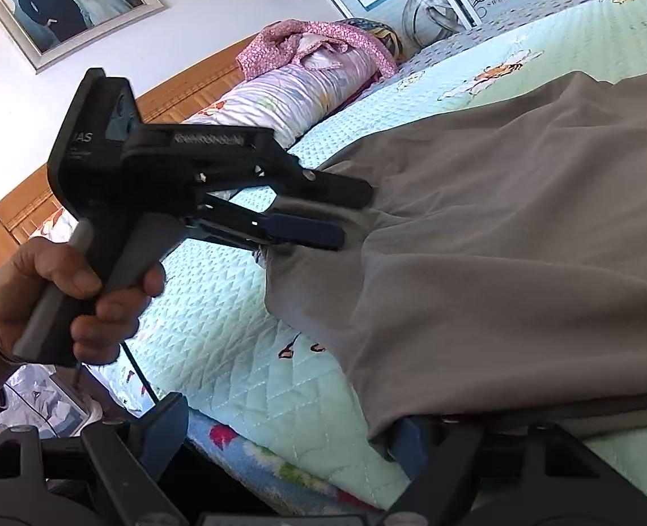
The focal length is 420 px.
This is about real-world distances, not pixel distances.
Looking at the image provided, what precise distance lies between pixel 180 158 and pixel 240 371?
0.426 ft

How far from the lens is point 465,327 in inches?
4.95

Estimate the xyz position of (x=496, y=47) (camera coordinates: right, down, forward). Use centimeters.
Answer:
(34.1, -42.2, 70.0)

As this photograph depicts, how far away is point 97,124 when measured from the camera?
0.225 m

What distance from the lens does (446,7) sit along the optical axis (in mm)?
2165

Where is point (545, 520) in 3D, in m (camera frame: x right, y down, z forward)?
(0.038, 0.041, 0.054)

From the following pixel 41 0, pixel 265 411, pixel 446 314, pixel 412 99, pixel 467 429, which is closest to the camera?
pixel 467 429

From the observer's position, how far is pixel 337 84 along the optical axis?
1393mm

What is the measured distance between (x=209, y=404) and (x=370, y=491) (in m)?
0.146

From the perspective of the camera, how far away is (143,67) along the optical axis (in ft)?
5.358

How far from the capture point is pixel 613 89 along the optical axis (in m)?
0.180

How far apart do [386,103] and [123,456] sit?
88.9cm

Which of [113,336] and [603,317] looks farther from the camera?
[113,336]

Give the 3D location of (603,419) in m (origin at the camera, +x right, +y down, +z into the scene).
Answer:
(0.073, 0.037, 0.086)

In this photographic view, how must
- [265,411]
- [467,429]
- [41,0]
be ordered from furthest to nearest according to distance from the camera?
[41,0]
[265,411]
[467,429]

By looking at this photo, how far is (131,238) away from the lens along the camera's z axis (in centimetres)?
24.3

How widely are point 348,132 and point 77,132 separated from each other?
0.669 meters

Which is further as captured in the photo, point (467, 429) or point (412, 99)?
point (412, 99)

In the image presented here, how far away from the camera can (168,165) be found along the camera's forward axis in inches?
8.34

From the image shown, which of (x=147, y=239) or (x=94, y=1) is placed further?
(x=94, y=1)

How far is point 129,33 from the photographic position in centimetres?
160.1

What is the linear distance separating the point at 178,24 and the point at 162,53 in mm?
212

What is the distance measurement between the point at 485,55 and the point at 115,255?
0.748 metres
